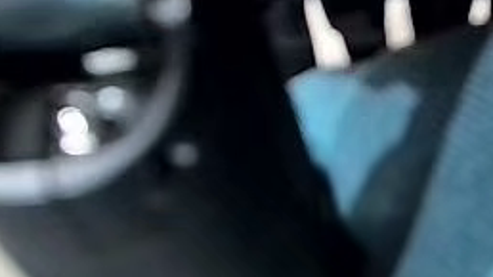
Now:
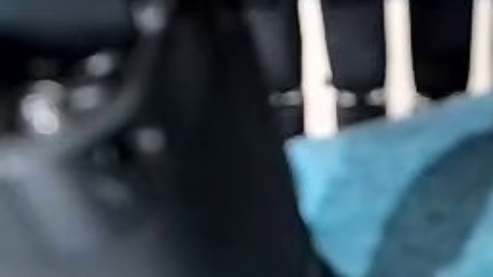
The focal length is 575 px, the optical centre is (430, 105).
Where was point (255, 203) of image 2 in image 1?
on the gripper
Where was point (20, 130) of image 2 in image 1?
on the gripper
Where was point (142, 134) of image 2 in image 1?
on the gripper
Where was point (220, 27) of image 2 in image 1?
on the gripper
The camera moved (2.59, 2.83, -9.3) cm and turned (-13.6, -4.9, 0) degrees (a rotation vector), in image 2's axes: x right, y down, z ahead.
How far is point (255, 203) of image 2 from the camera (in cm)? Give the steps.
Same point in image 1: it moves with the camera, so can't triangulate
Depth by eye ≈ 6.6 cm
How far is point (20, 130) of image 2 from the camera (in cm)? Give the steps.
Same point in image 1: it moves with the camera, so can't triangulate
Depth by eye ≈ 5.4 cm
